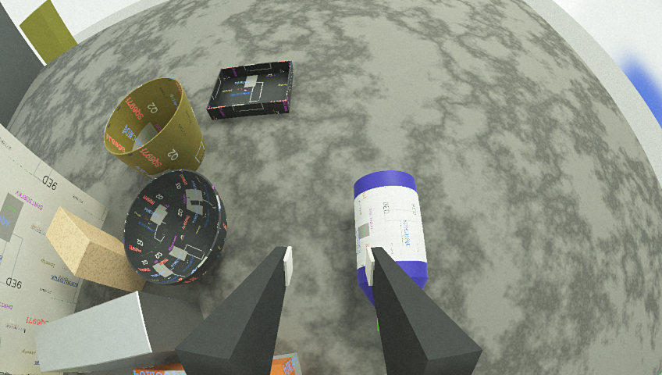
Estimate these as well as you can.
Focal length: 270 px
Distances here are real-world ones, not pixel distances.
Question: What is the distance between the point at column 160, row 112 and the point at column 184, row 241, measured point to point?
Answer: 6.8 in

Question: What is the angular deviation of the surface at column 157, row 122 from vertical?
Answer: 8 deg

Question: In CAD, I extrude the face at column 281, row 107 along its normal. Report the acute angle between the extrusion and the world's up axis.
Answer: 90 deg

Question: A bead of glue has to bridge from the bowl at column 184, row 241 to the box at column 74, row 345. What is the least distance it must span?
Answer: 0.5 in

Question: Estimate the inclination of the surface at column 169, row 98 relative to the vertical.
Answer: 6 deg

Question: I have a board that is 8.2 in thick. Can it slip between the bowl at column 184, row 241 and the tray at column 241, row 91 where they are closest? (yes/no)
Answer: no

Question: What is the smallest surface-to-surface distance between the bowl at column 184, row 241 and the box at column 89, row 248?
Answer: 0.2 in

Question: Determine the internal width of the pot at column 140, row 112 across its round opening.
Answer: 4.2 in

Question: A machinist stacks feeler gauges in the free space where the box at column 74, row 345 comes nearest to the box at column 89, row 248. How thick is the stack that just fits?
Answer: 1.2 in

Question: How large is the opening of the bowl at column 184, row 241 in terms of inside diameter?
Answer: 4.3 in

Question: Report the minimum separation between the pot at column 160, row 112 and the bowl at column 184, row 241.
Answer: 0.5 in

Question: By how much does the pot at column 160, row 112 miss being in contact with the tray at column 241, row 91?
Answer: 0.9 in

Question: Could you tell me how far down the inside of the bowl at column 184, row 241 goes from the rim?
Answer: 2.0 in

